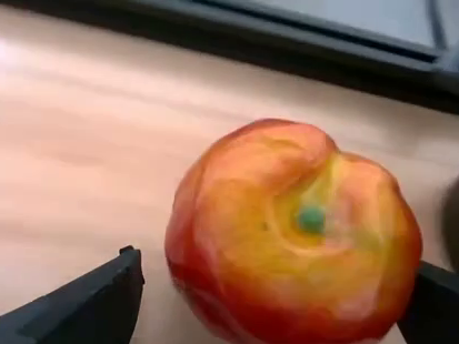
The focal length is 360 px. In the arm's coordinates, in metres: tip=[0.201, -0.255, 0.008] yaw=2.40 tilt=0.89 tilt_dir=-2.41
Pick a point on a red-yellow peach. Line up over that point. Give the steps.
Red-yellow peach: at (295, 238)
Spot straight below the gripper: (270, 263)
Error right in the image ≈ -0.004 m
Error up in the image ≈ -0.009 m (measured in the arm's xy plane; from this camera angle, the point appears above the landing spot)
Image right, in the arm's axes = (cos(yaw), sin(yaw)) = (cos(2.40), sin(2.40)) = (-0.737, 0.675)
Image up, in the arm's axes = (-sin(yaw), cos(yaw)) = (-0.675, -0.737)
Move = error right × image right + error up × image up = -0.004 × (-0.737, 0.675) + (-0.009) × (-0.675, -0.737) = (0.009, 0.004) m
New position = tip + move = (0.201, -0.255) + (0.009, 0.004) = (0.210, -0.251) m
Length of the move = √(0.009² + 0.004²) = 0.010 m
Lined up before the move (within 0.02 m)? 0.010 < 0.02, so yes
